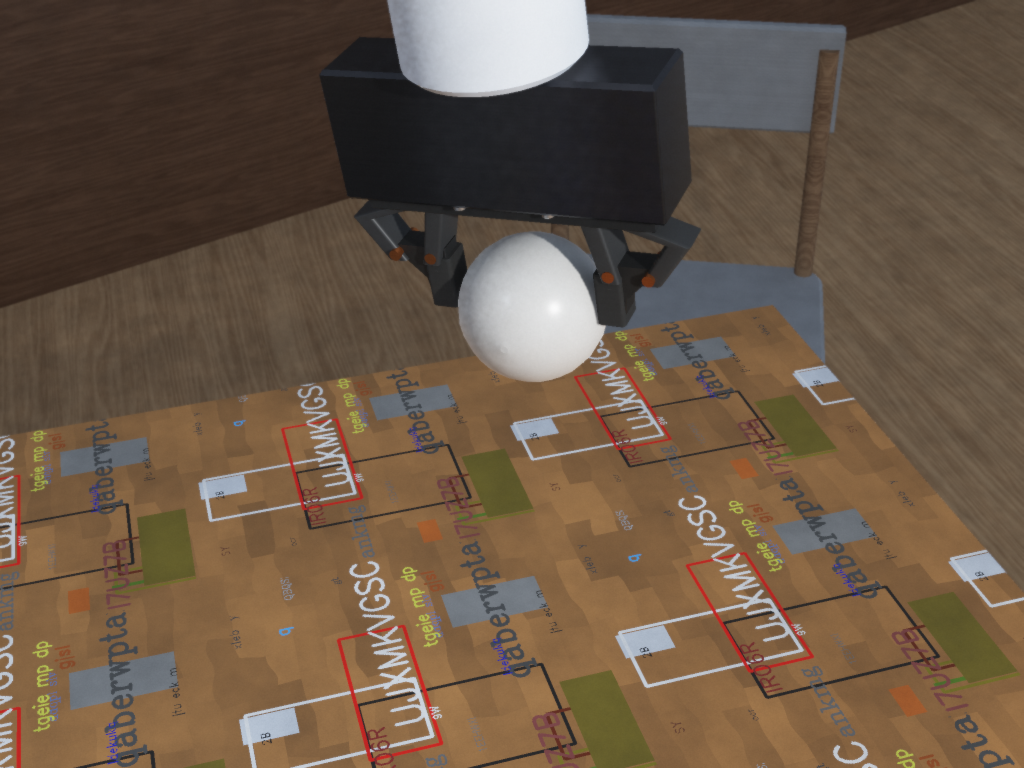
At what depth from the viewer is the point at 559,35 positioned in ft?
1.44

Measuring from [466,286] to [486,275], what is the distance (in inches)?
0.46

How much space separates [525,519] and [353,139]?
476 millimetres

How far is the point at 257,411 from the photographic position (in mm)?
1036

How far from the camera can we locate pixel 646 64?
448 millimetres

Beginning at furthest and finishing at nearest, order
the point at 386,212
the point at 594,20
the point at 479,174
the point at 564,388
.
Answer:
the point at 594,20, the point at 564,388, the point at 386,212, the point at 479,174

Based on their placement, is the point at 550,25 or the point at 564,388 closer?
the point at 550,25

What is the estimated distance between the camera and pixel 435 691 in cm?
80.3

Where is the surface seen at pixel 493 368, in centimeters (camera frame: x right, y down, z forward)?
(-0.7, -0.6, 52.0)

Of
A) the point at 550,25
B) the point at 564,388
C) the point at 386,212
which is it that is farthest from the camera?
the point at 564,388

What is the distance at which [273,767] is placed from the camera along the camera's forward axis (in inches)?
29.87

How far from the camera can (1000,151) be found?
3.58 m

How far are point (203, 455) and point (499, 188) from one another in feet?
1.86

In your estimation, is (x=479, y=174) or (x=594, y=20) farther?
(x=594, y=20)

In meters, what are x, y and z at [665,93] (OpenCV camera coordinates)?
(0.049, -0.093, 0.444)

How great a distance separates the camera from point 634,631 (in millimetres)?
841

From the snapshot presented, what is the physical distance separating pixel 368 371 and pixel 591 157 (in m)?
2.34

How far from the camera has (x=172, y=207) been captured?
10.273ft

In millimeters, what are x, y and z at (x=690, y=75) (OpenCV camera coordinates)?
(257, -445, 2008)

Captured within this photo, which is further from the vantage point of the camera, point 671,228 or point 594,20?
point 594,20

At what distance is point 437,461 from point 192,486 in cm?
17.0

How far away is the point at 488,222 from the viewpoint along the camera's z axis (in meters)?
3.29

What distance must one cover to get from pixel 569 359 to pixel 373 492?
0.47m
